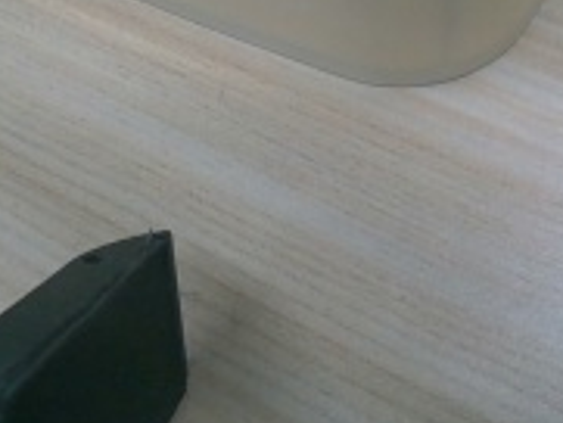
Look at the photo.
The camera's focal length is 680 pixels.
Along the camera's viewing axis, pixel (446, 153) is 0.114 m out.
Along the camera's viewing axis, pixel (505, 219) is 0.106 m out.
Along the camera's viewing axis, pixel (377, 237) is 0.109 m out.
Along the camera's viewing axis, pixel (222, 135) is 0.124 m out.
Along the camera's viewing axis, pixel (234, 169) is 0.120 m out.
